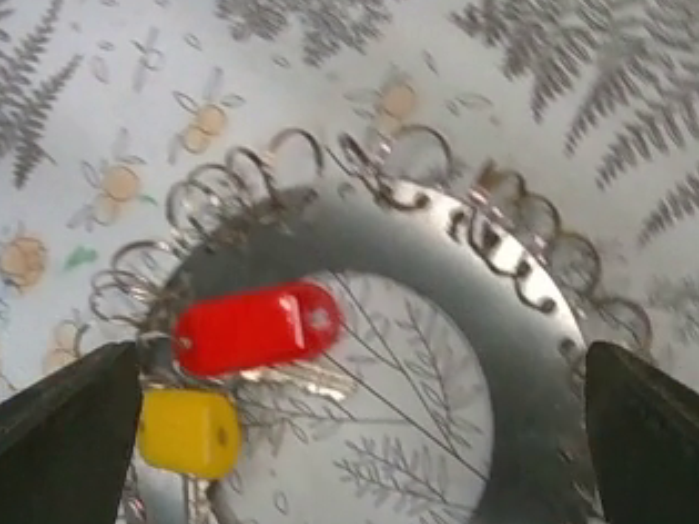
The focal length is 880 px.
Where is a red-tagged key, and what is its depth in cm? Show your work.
Pixel: (280, 325)
Edges: (173, 346), (341, 312)
Span in pixels = sqrt((341 - 173)^2 + (346 - 312)^2) = 171 px
Real span ≈ 5.0 cm
Depth = focal length * real span / span in pixels = 880 * 5.0 / 171 = 25.7 cm
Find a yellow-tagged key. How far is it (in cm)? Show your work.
Pixel: (191, 436)
Edges: (185, 473), (195, 391)
Span in pixels = sqrt((195 - 185)^2 + (473 - 391)^2) = 83 px
Real span ≈ 2.2 cm
Depth = focal length * real span / span in pixels = 880 * 2.2 / 83 = 23.3 cm
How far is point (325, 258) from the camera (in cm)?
24.9
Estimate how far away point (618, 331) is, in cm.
22.0
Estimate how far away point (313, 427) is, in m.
0.243
